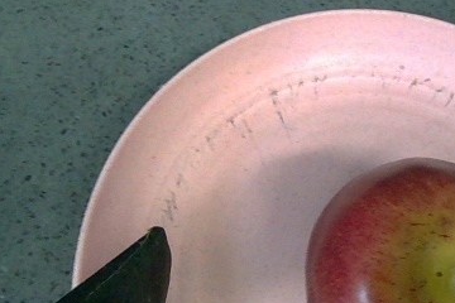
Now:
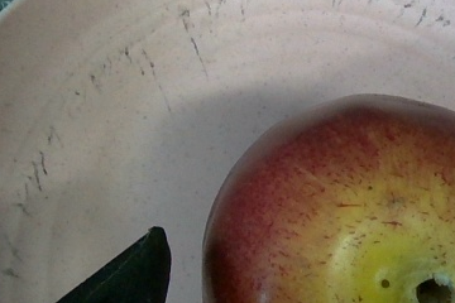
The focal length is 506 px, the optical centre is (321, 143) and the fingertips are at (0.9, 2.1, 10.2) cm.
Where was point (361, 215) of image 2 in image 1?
[426, 230]
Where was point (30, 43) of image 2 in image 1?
[170, 114]
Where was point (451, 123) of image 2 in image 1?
out of view
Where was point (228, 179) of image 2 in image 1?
[327, 211]
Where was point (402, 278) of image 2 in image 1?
[449, 270]
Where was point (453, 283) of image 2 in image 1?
out of view
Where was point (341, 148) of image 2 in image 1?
[411, 190]
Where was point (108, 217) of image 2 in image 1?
[220, 242]
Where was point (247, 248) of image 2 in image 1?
[354, 250]
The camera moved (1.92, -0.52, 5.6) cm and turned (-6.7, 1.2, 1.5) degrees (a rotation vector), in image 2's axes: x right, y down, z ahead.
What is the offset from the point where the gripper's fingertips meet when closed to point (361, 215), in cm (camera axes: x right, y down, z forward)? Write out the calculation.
In image 1: (426, 230)
Lens distortion: small
Corrected for the turn = (426, 230) rotated by (6.7, -1.2, -1.5) degrees = (415, 167)
Parallax in x = 415 − 361 = 54 px
Pixels from centre = 415 − 321 = 94 px
Depth = (focal length × move right − pixels from centre × move ahead) ÷ parallax = (506 × 1.92 − 94 × 5.6) ÷ 54 = (971.52 − 526.4) ÷ 54 = 445.12 ÷ 54 = 8.2 cm
Right of the camera = (x − centre x) × depth ÷ focal length = (361 − 321) × 8.2 ÷ 506 = 0.6 cm
Down from the camera = (y − centre y) × depth ÷ focal length = (215 − 143) × 8.2 ÷ 506 = 1.2 cm
Offset = (right, down, depth) − fingertips = (0.6, 1.2, 8.2) − (0.9, 2.1, 10.2) = (-0.3, -0.9, -2.0) cm
Would the fingertips close on that exact spot? maybe
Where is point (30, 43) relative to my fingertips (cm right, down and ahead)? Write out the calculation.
In image 1: (170, 114)
Lens distortion: small
Corrected for the turn = (170, 114) rotated by (6.7, -1.2, -1.5) degrees = (155, 58)
Parallax in x = 155 − 30 = 125 px
Pixels from centre = 155 − 321 = -166 px
Depth = (focal length × move right − pixels from centre × move ahead) ÷ parallax = (506 × 1.92 − (-166) × 5.6) ÷ 125 = (971.52 − (-929.6)) ÷ 125 = 1901.12 ÷ 125 = 15.2 cm
Right of the camera = (x − centre x) × depth ÷ focal length = (30 − 321) × 15.2 ÷ 506 = -8.7 cm
Down from the camera = (y − centre y) × depth ÷ focal length = (43 − 143) × 15.2 ÷ 506 = -3.0 cm
Offset = (right, down, depth) − fingertips = (-8.7, -3.0, 15.2) − (0.9, 2.1, 10.2) = (-9.6, -5.1, 5.0) cm
Would the fingertips close on that exact spot? no
